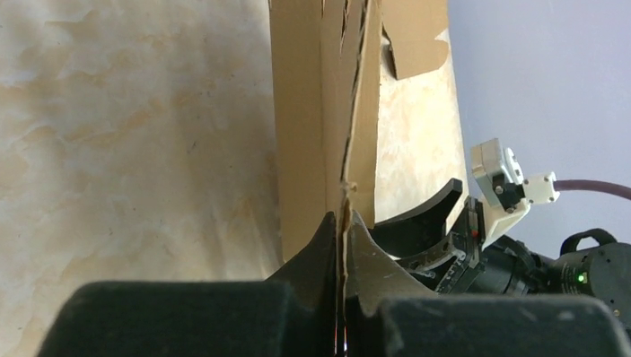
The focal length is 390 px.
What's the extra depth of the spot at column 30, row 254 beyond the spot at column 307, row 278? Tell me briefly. Approximately 11 cm.
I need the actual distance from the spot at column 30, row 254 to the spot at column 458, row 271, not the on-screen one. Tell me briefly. About 27 cm, straight-line.
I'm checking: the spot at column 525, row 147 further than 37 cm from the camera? Yes.
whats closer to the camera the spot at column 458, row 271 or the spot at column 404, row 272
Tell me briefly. the spot at column 404, row 272
